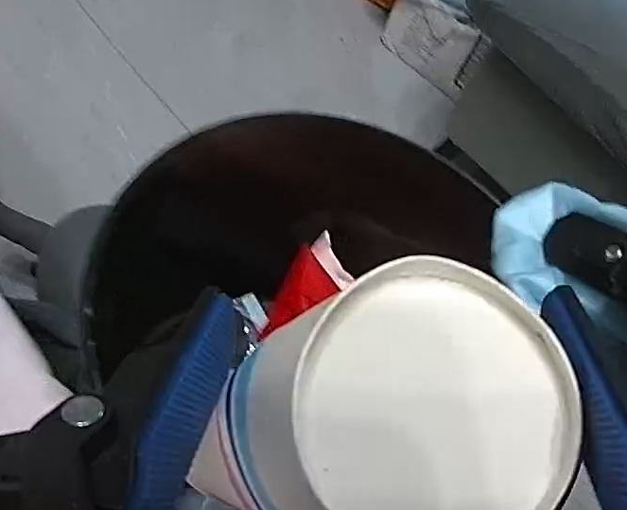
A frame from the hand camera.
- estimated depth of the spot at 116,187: 728 mm
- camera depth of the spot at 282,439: 90 mm
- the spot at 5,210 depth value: 525 mm
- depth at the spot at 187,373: 95 mm
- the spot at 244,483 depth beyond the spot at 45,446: 31 mm
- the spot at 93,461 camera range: 75 mm
